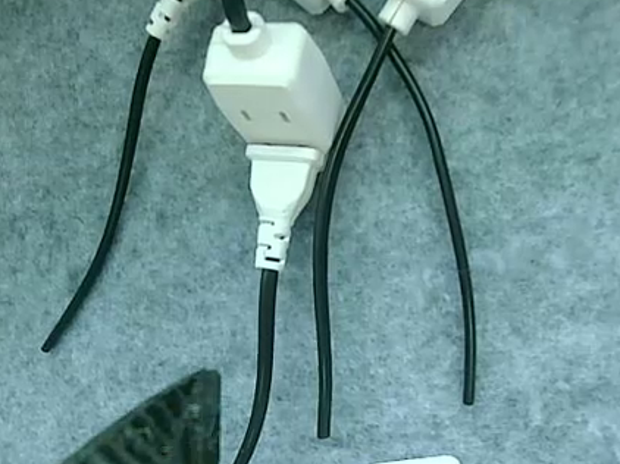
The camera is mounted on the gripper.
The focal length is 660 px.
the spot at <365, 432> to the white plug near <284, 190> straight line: 8 centimeters
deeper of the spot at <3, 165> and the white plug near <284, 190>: The spot at <3, 165>
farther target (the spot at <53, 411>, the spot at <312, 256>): The spot at <53, 411>
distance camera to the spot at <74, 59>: 25 centimeters
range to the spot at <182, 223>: 24 centimeters
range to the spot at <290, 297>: 22 centimeters
